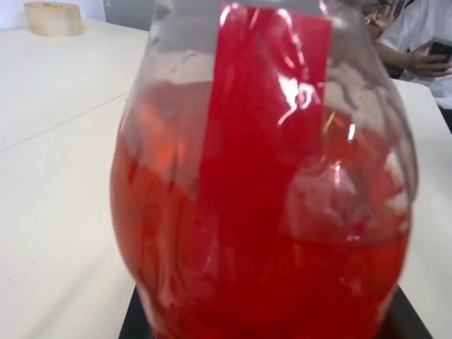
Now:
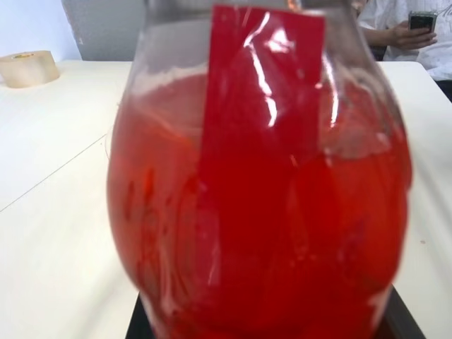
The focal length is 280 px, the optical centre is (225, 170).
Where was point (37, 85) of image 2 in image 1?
[60, 37]
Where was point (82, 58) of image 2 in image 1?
[106, 20]
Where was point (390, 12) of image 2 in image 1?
[415, 35]
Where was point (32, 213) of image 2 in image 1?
[48, 151]
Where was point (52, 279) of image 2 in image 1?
[64, 209]
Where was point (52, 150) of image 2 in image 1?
[72, 100]
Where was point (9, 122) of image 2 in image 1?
[31, 66]
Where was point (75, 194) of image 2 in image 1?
[90, 142]
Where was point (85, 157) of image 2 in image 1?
[102, 111]
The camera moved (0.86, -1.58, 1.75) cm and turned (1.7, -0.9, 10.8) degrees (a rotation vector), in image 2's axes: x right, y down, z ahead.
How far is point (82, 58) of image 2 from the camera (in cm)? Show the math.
Same point in image 1: (106, 20)
Lens distortion: small
With the camera's turn undone = (106, 20) rotated by (-1.7, 0.9, -10.8) degrees = (88, 55)
Shift in x = 88 - 82 = 6 px, too small to triangulate
Depth ~ 74.9 cm
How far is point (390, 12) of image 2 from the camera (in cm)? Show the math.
Same point in image 1: (415, 35)
Lens distortion: small
With the camera's turn undone = (415, 35) rotated by (-1.7, 0.9, -10.8) degrees = (391, 11)
Shift in x = 391 - 390 = 1 px, too small to triangulate
Depth ~ 95.0 cm
